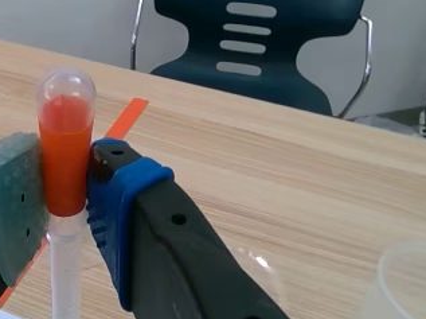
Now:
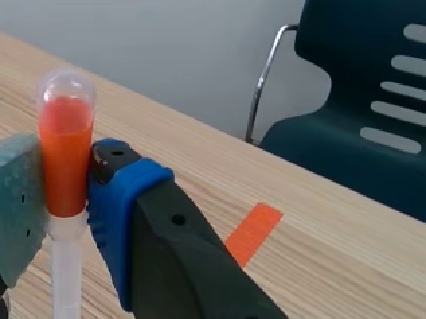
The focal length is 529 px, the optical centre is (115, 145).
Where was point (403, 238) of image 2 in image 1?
[218, 102]
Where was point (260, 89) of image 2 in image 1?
[134, 44]
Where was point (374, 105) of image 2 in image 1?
[222, 44]
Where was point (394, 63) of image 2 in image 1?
[229, 9]
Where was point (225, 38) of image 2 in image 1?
[101, 9]
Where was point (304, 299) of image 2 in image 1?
[164, 137]
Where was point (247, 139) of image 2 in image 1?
hidden
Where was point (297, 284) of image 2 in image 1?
[160, 132]
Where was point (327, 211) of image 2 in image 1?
[175, 96]
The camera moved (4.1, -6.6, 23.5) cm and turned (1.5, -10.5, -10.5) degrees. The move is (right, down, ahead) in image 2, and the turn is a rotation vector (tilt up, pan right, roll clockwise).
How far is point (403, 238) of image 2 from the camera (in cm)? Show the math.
Same point in image 1: (218, 102)
Lens distortion: small
With the camera's turn undone = (218, 102) rotated by (-1.5, 10.5, 10.5) degrees = (328, 144)
Parallax in y = 144 - 238 = -94 px
Pixels from centre = 144 - 145 = -1 px
Depth = (focal length · move down - pixels from centre · move ahead) / parallax = (529 · (-6.6) - (-1) · 23.5) / (-94) = (-3491.4 - (-23.5)) / (-94) = -3467.9 / (-94) = 36.9 cm
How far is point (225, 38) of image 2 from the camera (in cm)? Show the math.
Same point in image 1: (101, 9)
Lens distortion: small
With the camera's turn undone = (101, 9) rotated by (-1.5, 10.5, 10.5) degrees = (222, 30)
Parallax in y = 30 - 38 = -8 px, too small to triangulate
Depth by eye ≈ 103.4 cm
